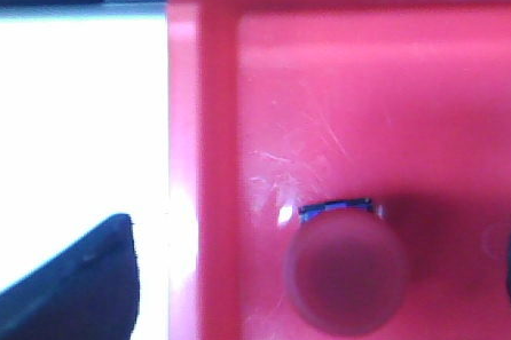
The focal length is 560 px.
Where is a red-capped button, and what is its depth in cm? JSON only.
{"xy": [346, 271], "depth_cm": 16.4}
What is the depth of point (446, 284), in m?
0.239
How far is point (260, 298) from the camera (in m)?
0.238
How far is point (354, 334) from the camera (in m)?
0.162
